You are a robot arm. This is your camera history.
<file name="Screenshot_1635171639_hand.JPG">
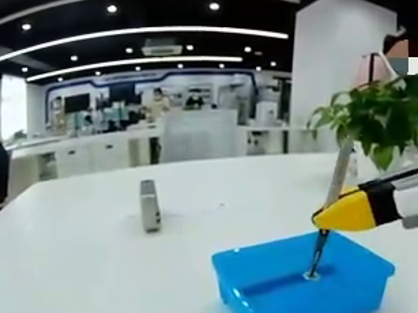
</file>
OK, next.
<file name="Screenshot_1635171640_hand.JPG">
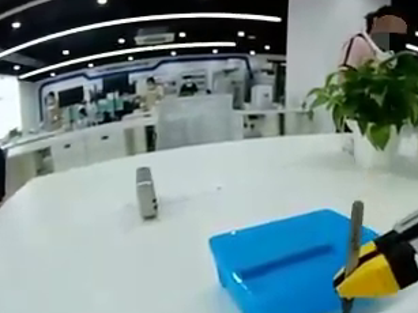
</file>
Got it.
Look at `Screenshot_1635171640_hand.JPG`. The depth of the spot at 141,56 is 5.0 metres.
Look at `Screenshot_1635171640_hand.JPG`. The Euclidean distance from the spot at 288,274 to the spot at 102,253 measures 0.3 metres.
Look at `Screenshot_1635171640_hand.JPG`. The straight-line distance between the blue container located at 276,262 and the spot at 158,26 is 5.3 metres.
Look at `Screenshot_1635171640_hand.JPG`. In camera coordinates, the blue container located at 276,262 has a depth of 0.3 metres.
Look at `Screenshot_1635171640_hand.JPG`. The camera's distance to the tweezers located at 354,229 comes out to 0.2 metres.
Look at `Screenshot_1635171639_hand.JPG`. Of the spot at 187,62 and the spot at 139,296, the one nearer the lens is the spot at 139,296.
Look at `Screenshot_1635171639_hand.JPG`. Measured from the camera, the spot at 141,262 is 0.4 metres away.
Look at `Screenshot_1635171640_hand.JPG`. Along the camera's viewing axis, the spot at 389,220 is 0.4 metres out.
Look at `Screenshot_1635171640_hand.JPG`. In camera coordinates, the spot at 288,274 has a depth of 0.3 metres.
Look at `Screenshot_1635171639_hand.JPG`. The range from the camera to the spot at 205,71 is 5.1 metres.
